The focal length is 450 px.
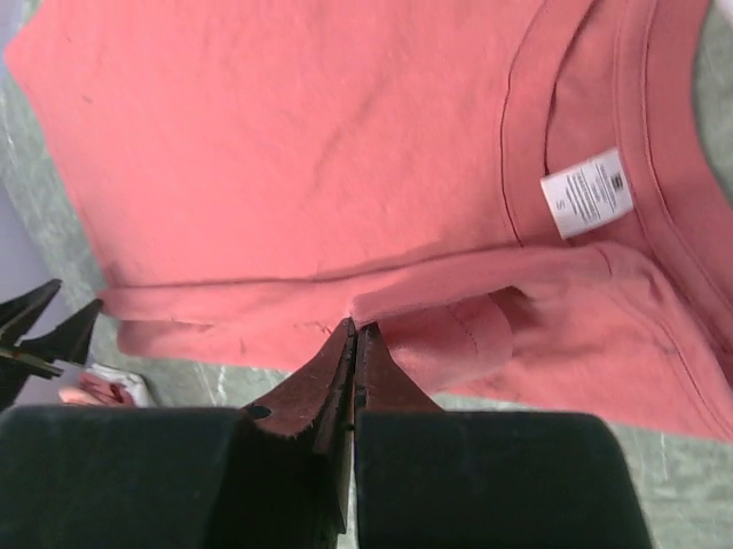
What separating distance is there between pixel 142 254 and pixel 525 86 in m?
0.43

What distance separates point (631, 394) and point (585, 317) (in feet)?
0.14

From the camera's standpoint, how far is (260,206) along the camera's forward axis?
0.33m

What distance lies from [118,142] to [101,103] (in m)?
0.04

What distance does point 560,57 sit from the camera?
0.18m

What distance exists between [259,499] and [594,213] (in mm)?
178

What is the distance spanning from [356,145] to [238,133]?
0.11 m

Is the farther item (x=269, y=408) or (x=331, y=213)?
(x=331, y=213)

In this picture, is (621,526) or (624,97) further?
(624,97)

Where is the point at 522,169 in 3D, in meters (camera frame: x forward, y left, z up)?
(0.207, -0.068, 0.047)

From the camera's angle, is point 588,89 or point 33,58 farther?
point 33,58

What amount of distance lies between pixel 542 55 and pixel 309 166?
0.500ft

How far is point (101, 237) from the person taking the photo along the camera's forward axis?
1.778 feet

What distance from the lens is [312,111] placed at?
0.886 ft

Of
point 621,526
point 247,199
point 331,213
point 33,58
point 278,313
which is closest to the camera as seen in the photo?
point 621,526

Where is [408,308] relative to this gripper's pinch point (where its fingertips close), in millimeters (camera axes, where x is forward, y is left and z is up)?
(3, -16, 6)

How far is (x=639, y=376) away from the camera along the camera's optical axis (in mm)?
205

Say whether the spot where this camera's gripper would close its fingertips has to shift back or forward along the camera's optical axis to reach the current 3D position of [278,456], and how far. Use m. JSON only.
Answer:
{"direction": "back", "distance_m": 0.103}

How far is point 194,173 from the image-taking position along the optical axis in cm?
36.9

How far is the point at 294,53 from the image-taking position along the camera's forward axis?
10.28 inches

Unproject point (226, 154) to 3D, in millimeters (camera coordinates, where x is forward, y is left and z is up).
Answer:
(335, 111, 88)

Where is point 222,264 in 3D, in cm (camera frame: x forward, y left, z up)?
(39.3, 13.4, 0.7)

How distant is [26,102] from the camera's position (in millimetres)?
532

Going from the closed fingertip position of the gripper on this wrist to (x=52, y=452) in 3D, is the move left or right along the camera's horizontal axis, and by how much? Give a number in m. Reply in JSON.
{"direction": "left", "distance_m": 0.018}

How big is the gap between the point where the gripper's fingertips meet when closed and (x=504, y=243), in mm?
109

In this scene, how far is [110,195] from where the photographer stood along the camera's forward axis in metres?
0.48

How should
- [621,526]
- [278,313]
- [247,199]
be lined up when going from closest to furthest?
[621,526], [247,199], [278,313]
